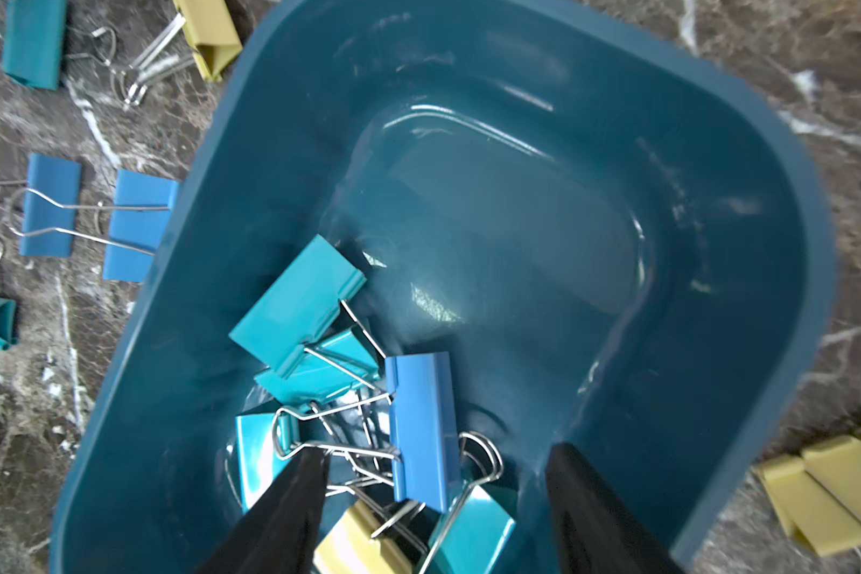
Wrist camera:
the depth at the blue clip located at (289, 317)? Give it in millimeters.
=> 144 mm
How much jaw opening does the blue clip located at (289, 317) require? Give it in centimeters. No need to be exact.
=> 3 cm
